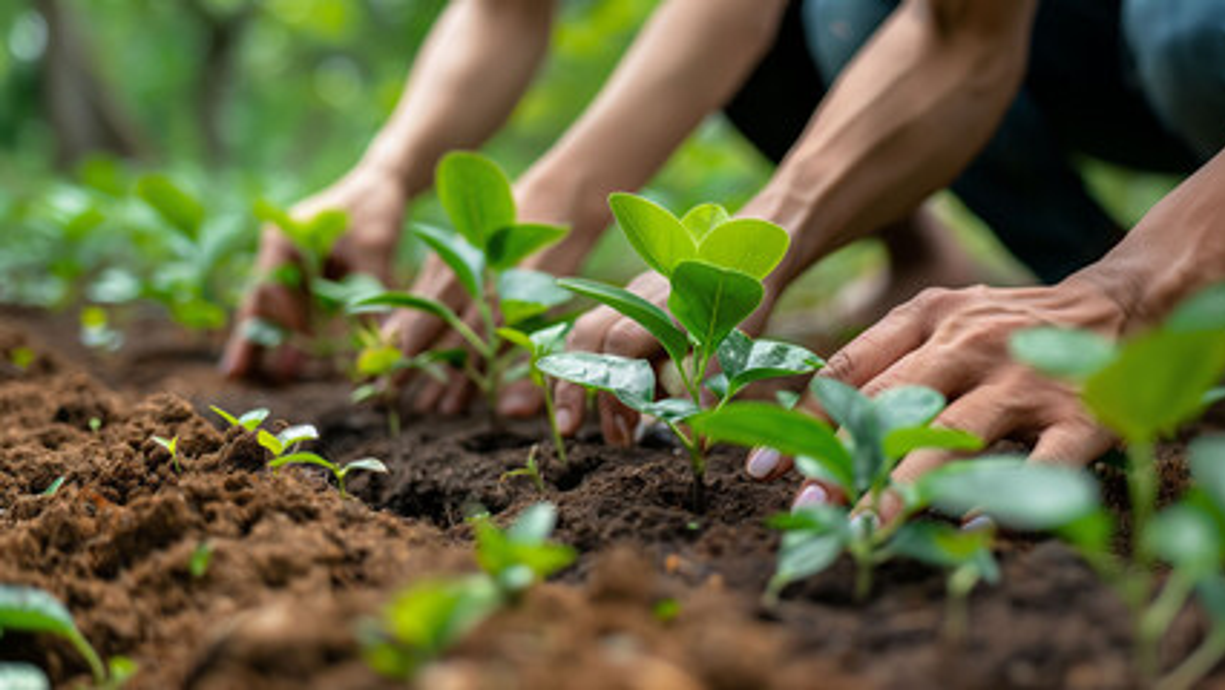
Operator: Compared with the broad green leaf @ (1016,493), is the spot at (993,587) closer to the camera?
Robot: nope
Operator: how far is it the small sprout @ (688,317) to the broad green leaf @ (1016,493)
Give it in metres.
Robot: 0.285 m
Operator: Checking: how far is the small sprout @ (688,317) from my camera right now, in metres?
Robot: 0.827 m
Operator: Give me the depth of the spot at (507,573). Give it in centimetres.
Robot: 63.4 cm
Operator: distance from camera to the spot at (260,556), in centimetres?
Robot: 74.2 cm
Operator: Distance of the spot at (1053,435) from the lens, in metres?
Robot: 0.810 m
